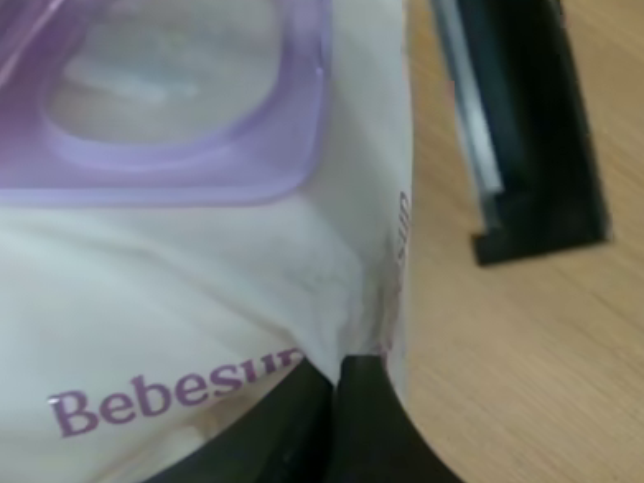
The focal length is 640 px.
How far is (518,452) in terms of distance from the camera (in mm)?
205

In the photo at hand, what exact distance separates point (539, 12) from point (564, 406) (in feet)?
0.572

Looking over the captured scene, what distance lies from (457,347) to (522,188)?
0.147 m

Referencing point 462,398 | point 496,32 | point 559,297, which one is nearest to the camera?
point 496,32

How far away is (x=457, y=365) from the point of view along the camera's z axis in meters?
0.217

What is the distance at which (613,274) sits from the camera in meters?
0.253

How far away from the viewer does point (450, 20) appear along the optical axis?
0.088 meters

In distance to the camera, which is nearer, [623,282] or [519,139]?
[519,139]

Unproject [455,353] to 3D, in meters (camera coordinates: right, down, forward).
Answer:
(0.046, 0.039, 0.220)

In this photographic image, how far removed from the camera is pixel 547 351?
0.228 metres

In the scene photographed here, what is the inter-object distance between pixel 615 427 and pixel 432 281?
3.26 inches

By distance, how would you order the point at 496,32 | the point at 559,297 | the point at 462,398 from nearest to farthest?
the point at 496,32 → the point at 462,398 → the point at 559,297

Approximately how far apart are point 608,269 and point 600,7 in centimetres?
19.4

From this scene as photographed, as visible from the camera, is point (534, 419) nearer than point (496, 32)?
No

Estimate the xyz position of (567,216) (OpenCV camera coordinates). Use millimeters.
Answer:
(31, -3, 79)

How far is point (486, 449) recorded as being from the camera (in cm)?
20.4

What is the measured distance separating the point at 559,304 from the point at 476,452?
0.071m

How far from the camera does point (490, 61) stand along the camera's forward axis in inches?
3.31

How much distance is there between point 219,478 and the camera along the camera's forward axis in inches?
3.12

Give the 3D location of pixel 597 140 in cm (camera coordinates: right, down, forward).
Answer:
(13.4, -4.9, 29.6)

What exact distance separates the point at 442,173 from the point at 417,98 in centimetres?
4.3

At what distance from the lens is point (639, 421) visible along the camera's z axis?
220mm

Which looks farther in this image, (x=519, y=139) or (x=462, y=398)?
(x=462, y=398)
